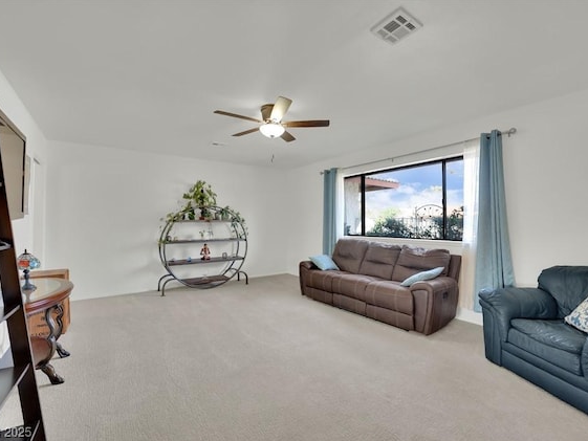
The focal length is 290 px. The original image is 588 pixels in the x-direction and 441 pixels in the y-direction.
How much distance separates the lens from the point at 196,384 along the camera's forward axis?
227 centimetres

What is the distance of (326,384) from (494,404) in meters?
1.15

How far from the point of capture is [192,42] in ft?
6.84

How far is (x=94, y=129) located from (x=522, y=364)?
5.32m

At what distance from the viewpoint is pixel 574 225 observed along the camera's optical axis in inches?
108

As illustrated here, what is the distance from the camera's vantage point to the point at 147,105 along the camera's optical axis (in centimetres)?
319

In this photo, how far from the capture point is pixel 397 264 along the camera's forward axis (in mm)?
4031

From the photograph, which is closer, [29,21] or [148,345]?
[29,21]

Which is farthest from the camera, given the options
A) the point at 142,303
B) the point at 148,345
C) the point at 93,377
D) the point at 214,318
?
the point at 142,303

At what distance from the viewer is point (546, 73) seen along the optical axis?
240 centimetres

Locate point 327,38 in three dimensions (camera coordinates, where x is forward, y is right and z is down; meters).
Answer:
(1.99, 0.23, -1.23)

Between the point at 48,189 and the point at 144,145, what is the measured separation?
1.49 meters

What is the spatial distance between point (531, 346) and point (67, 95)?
15.2 ft

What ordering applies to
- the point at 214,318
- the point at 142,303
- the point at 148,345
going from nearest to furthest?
the point at 148,345 < the point at 214,318 < the point at 142,303

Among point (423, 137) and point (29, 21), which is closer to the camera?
point (29, 21)

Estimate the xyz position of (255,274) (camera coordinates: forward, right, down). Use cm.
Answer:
(657, -84, 121)

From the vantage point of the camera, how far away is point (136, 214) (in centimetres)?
525

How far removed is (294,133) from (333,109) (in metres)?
1.02

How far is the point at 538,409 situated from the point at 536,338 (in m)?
0.48

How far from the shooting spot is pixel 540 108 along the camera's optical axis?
9.72 ft

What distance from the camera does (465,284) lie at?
3.52m

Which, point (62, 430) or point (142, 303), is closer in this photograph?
point (62, 430)

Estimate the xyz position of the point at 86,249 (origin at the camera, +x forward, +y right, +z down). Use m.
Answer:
(4.85, -3.28, 0.47)
